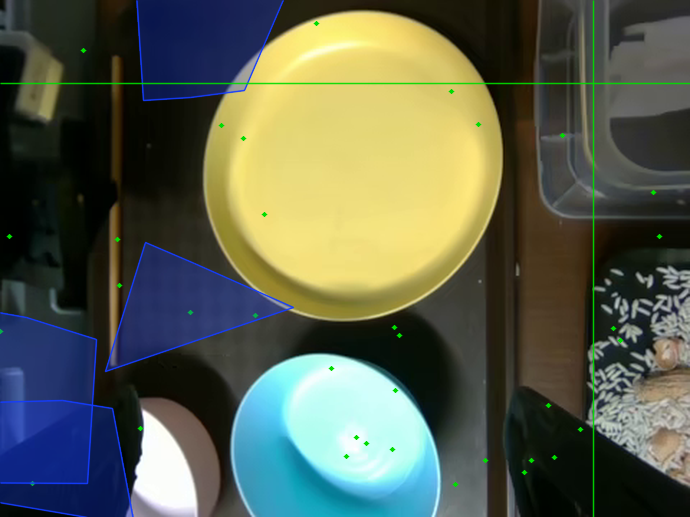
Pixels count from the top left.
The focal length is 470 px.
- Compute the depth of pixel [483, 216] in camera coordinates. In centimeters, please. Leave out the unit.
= 25.7
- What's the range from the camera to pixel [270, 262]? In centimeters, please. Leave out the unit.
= 30.7
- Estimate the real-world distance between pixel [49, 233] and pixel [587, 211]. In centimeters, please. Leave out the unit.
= 28.4
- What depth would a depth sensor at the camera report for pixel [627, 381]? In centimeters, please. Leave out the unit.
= 25.3
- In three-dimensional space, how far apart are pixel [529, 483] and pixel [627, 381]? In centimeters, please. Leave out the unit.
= 20.4
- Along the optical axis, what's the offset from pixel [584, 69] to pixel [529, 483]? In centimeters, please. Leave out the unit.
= -8.5
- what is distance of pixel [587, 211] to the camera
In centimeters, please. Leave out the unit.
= 25.7
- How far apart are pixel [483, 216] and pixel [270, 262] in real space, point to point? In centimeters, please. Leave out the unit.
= 13.6
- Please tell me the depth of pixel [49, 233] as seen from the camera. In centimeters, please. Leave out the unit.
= 23.1
